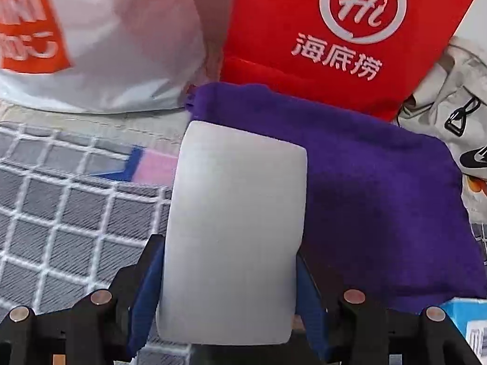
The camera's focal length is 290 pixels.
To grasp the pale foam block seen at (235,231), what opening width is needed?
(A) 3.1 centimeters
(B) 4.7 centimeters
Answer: (B) 4.7 centimeters
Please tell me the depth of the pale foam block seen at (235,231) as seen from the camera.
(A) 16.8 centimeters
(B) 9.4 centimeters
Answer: (B) 9.4 centimeters
